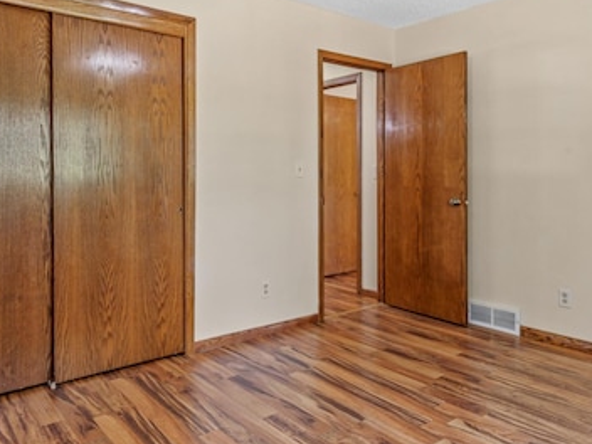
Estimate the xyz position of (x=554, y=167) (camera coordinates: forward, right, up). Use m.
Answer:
(3.40, 1.76, 0.39)

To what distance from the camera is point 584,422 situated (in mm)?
2426

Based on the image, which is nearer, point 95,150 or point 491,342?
point 95,150

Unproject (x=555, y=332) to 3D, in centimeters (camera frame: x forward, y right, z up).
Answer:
(349, 175, -73)

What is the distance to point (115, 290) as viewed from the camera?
2.86 meters

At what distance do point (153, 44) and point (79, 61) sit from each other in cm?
48

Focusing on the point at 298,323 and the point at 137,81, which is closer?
the point at 137,81

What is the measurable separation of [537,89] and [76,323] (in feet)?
11.0

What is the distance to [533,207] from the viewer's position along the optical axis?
3540 millimetres

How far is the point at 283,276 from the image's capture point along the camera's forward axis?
12.0ft

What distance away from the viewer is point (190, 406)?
2507 millimetres

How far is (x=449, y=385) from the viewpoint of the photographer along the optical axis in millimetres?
2788

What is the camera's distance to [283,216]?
3611 mm

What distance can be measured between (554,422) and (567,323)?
121 centimetres

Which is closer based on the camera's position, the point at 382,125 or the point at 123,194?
the point at 123,194

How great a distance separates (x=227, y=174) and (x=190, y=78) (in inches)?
26.7

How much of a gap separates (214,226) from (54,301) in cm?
105

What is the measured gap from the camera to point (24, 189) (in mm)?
2483

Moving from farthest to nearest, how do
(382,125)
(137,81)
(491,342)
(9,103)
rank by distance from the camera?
(382,125), (491,342), (137,81), (9,103)

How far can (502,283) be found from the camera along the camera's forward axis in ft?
12.3

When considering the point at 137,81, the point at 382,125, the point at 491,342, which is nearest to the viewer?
the point at 137,81

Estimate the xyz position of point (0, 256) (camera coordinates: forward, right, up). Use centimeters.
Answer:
(245, -152, -17)

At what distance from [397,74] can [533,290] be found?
6.51ft
